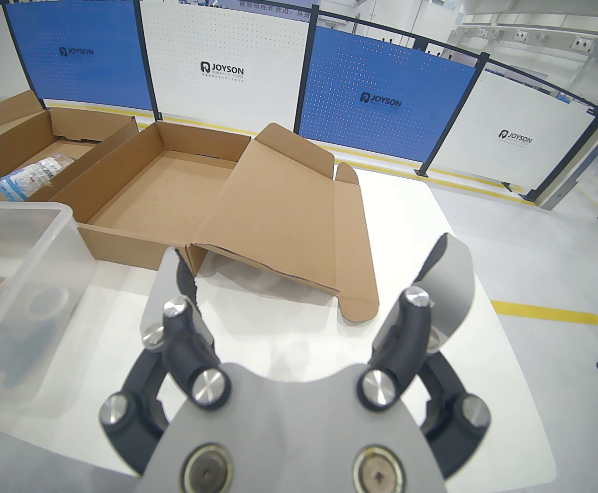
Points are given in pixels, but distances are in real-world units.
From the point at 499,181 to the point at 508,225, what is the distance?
95.9cm

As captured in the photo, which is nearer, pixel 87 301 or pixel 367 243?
pixel 87 301

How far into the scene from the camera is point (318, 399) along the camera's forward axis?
56 millimetres

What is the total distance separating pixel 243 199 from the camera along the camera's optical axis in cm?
34.3

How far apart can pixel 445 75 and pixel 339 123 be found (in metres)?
0.995

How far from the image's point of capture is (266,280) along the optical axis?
322mm

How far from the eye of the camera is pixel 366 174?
57.7cm

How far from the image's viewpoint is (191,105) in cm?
227.2

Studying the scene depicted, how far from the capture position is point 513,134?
82.03 inches

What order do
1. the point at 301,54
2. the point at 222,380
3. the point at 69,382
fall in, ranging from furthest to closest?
the point at 301,54 → the point at 69,382 → the point at 222,380

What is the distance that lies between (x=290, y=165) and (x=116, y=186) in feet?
1.080

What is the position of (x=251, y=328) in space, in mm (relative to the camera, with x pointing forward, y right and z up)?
(273, -57, -112)

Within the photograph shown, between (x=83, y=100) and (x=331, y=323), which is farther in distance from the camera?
(x=83, y=100)

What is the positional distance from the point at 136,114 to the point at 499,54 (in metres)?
4.092

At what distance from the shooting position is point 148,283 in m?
0.290

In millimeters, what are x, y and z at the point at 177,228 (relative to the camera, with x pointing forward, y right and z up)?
(358, -195, 13)

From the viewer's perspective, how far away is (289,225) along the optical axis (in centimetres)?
35.3

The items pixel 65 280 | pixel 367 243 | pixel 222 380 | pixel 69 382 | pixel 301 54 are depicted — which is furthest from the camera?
pixel 301 54

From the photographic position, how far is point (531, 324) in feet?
4.055

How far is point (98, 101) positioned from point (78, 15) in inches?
31.19

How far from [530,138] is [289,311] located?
10.327 ft

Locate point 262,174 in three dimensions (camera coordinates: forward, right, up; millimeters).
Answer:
(406, -64, 113)

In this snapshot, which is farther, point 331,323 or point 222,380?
point 331,323
